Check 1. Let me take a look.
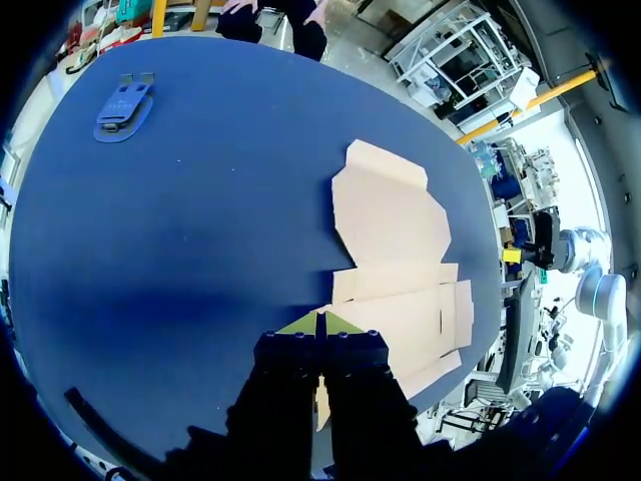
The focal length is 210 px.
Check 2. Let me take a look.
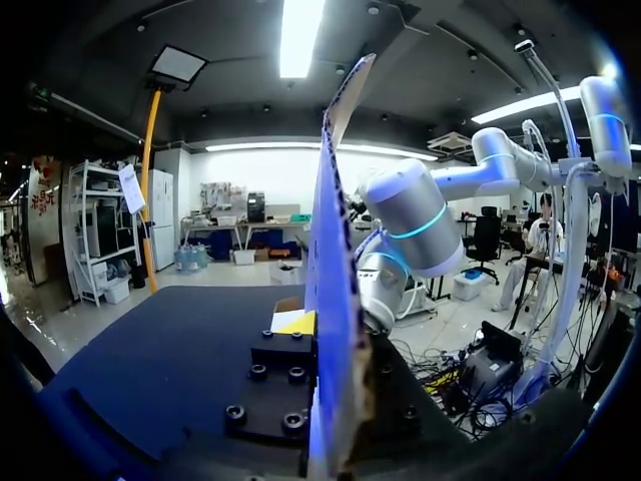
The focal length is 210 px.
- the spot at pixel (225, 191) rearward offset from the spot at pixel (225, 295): 3.796m
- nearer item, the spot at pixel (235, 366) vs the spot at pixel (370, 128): The spot at pixel (235, 366)
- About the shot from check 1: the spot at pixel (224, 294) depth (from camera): 0.173m
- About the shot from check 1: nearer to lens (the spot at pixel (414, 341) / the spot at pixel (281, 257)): The spot at pixel (281, 257)
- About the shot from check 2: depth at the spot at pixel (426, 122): 4.463m
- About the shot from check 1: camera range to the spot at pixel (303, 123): 0.260m
